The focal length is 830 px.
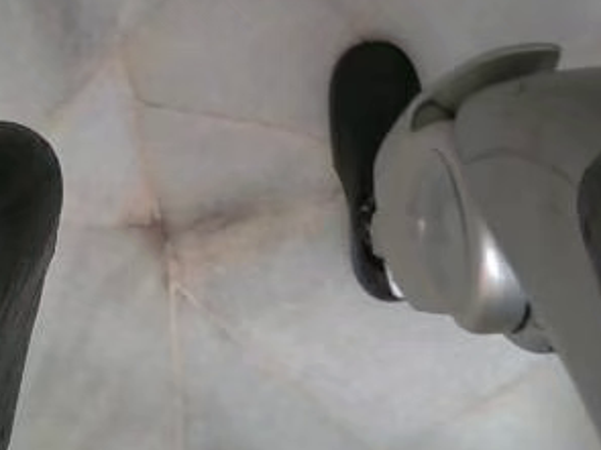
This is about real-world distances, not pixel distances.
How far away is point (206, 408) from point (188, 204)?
0.161 meters

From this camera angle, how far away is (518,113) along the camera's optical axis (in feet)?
0.728

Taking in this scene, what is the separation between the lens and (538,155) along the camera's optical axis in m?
0.205

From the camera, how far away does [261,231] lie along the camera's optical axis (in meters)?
0.615

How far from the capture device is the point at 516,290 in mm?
270

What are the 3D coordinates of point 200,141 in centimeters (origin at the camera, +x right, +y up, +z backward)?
(-7.3, 6.1, -59.7)

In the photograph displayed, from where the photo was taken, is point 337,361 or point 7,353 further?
point 337,361

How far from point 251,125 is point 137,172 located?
0.091 meters

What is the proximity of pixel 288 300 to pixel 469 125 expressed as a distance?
0.389 m

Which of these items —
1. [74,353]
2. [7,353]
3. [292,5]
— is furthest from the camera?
[74,353]

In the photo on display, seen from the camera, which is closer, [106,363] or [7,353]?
[7,353]

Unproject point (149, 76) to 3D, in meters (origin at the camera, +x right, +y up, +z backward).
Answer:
(-0.108, 0.107, -0.584)

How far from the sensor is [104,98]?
588 mm

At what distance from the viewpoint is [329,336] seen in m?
0.636

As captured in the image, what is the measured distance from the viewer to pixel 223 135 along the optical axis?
59.6 cm

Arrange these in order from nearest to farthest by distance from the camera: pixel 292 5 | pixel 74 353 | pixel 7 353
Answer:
pixel 7 353 → pixel 292 5 → pixel 74 353

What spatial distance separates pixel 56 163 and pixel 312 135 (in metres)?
0.500

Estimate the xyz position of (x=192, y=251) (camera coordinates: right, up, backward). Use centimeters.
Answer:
(-8.0, -1.9, -61.9)

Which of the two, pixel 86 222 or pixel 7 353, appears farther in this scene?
pixel 86 222

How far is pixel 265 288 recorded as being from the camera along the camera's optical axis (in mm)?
626

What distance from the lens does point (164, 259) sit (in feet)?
2.037

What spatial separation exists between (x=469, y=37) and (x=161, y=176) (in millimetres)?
243

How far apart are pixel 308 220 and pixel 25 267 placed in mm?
526
